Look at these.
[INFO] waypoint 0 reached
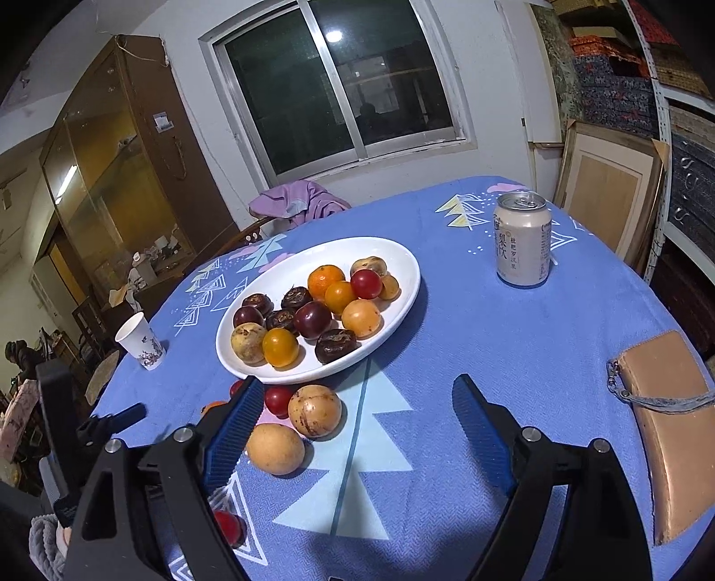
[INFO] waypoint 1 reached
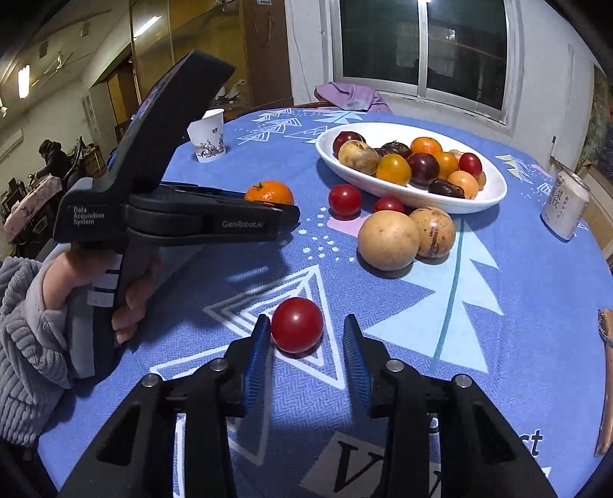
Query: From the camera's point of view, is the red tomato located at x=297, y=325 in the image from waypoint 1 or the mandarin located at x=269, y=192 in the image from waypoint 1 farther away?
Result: the mandarin
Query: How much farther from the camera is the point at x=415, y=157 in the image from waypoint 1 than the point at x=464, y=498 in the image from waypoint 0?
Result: 8.8 centimetres
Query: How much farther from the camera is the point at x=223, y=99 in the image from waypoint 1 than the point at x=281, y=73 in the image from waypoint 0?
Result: 23.6 centimetres
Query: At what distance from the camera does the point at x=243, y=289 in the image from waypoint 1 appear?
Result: 16.7 centimetres
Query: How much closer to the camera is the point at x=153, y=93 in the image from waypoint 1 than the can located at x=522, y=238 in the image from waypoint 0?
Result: 15.5 centimetres
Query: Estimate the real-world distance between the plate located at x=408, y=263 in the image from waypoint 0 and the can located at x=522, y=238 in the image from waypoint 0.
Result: 13.2 centimetres
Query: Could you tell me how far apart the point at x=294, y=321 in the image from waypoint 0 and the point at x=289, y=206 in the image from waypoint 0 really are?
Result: 95.7 centimetres
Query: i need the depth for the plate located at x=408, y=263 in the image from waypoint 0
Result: 31.1 centimetres
